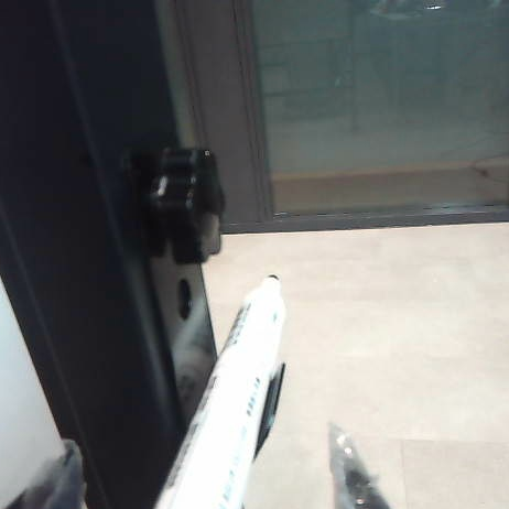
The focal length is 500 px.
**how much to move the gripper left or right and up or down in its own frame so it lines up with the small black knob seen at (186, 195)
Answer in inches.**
0.1 inches left / 1.8 inches up.

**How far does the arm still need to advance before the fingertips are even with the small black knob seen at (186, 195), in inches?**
Approximately 0.8 inches.

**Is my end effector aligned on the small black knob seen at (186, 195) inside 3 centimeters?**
No

